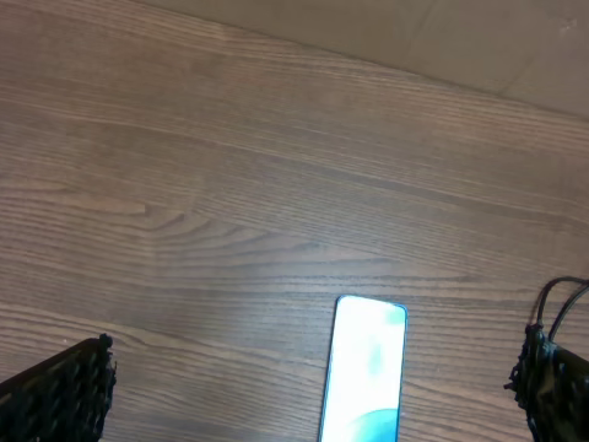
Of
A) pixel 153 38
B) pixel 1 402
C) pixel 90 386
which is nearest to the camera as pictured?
pixel 1 402

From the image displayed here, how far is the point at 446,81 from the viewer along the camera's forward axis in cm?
52.6

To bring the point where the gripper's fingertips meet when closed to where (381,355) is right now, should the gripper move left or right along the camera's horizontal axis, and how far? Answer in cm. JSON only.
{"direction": "right", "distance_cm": 8.7}

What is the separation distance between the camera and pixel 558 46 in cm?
44.4

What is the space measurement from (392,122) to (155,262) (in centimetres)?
32.3

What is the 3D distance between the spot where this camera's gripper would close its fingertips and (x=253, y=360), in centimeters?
31.7

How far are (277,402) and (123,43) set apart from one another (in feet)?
1.452

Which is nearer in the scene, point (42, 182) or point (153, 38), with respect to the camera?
point (42, 182)

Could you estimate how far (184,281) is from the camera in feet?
1.332

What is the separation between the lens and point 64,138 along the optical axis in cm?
43.6

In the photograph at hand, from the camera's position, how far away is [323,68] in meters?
0.508

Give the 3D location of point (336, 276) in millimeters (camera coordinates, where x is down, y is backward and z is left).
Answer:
(60, -428, -46)

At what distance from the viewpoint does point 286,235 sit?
0.435 metres

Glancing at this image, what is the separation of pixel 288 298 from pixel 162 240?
145mm

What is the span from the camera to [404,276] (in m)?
0.438

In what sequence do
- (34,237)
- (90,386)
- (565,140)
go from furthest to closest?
(565,140), (34,237), (90,386)

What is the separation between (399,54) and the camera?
1.643 feet

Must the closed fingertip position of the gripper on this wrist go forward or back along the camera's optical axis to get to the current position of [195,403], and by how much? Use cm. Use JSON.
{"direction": "forward", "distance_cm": 27.9}

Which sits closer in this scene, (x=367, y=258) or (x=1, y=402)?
(x=1, y=402)

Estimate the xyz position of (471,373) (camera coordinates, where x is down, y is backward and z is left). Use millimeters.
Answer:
(162, -416, -188)

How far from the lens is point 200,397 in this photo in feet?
1.235

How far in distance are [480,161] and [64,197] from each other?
48.2 cm

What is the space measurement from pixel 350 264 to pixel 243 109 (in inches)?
8.66

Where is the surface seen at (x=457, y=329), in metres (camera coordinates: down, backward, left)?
(0.118, -0.428, -0.176)

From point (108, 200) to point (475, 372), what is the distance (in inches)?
16.83

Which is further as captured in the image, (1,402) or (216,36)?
(216,36)

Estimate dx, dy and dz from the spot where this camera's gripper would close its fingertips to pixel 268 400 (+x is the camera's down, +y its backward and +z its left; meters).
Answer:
(0.139, -0.288, 0.026)
